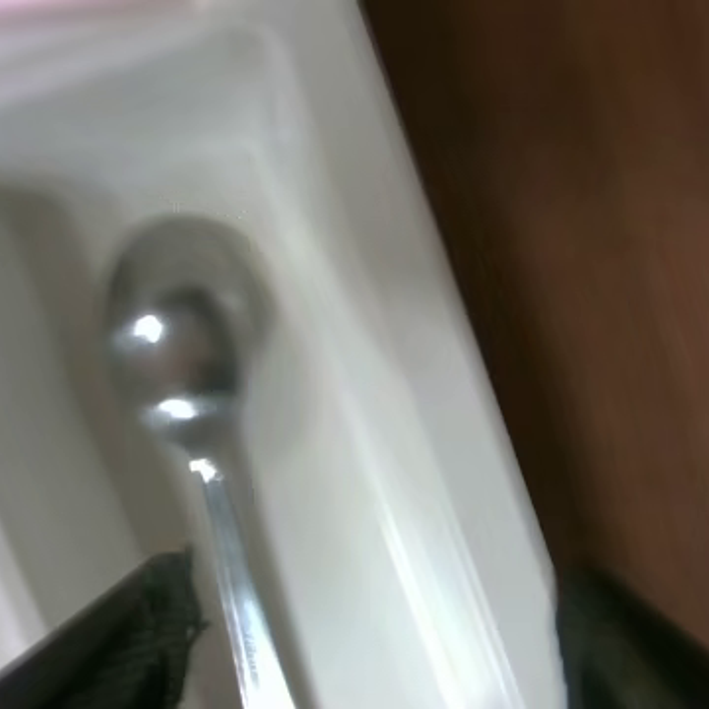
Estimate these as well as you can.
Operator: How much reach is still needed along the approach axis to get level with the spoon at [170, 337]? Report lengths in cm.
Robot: 10cm
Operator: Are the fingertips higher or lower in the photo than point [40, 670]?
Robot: higher
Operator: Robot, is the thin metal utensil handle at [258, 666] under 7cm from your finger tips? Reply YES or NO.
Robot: NO
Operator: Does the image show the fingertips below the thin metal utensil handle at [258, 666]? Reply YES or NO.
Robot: NO
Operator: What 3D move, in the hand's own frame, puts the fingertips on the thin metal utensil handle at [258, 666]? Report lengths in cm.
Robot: left 3cm; down 10cm; forward 7cm
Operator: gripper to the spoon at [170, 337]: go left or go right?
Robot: left
